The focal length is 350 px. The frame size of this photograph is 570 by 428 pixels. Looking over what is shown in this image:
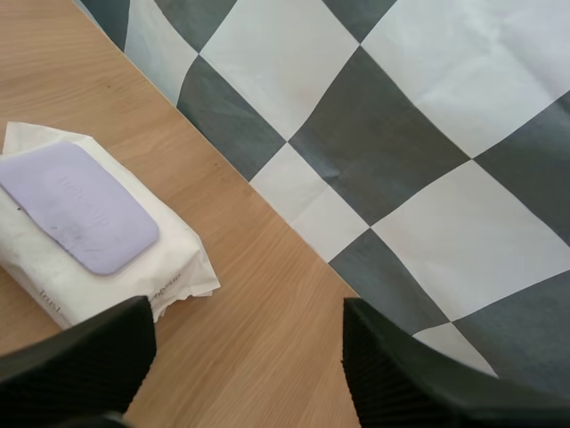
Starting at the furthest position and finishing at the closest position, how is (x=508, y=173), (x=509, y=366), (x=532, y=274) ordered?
1. (x=509, y=366)
2. (x=532, y=274)
3. (x=508, y=173)

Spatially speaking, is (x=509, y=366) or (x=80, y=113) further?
(x=509, y=366)

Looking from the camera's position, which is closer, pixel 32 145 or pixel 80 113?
pixel 32 145

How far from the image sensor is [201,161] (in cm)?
44.9

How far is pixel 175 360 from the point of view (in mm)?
310

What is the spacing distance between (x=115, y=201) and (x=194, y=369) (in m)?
0.17

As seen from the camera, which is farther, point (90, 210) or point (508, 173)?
point (508, 173)

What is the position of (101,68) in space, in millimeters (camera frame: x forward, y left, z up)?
(434, 235, 190)

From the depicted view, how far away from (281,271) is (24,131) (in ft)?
0.97

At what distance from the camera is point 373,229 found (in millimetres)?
442

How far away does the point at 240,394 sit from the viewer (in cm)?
32.5

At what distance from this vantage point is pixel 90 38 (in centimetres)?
44.8

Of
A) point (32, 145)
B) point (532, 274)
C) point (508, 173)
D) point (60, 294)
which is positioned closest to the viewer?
point (60, 294)

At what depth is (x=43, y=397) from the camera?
0.220 feet

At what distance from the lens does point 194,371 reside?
31.4cm

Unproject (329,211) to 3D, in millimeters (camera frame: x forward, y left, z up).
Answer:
(458, -56, 8)

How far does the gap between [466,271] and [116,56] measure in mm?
523

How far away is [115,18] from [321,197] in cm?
39.7

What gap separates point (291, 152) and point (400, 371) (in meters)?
0.40

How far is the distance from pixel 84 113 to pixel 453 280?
47.3 centimetres

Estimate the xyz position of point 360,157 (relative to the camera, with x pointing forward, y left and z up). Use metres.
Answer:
(0.405, -0.086, 0.070)

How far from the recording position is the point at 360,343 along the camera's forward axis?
98mm

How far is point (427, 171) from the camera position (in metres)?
0.37
